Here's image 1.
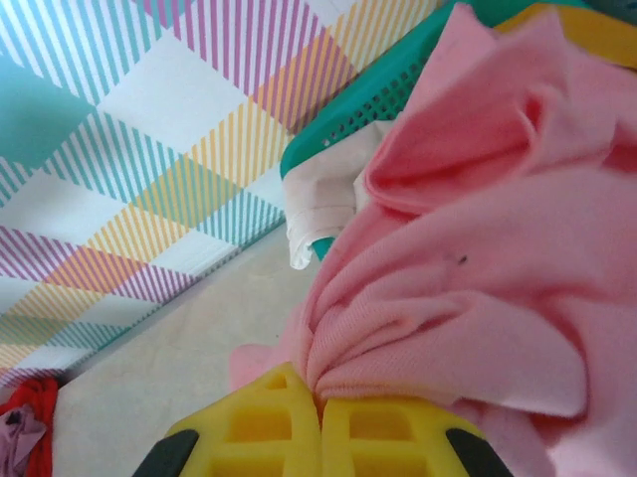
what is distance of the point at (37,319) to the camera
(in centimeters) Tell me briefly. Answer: I'd estimate 53.5 cm.
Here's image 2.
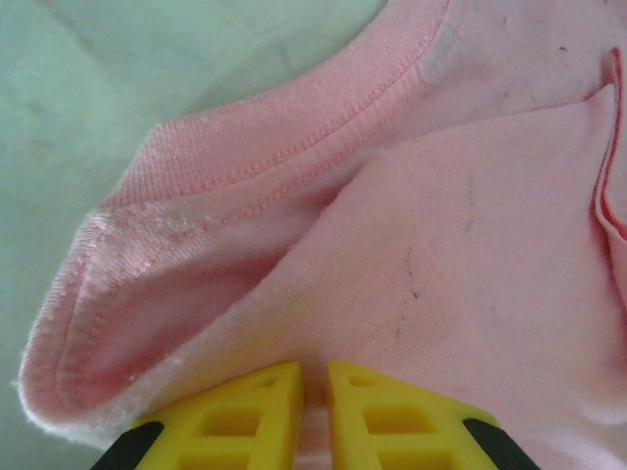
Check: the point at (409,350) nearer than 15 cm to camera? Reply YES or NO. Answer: YES
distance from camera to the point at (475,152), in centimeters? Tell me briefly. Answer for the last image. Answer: Roughly 12.3 cm.
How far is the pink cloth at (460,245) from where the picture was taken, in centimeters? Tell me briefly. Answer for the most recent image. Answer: It's about 12.2 cm away.
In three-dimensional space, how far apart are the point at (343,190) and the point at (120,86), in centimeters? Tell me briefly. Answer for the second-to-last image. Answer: Around 19.9 cm, point to point.
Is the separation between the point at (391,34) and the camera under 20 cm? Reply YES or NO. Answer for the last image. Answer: YES
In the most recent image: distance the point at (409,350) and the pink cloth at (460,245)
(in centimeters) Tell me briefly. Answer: It comes to 3.8 cm.
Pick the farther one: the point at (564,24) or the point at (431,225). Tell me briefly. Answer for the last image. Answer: The point at (564,24) is further away.
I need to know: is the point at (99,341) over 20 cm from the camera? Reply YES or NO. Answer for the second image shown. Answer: NO
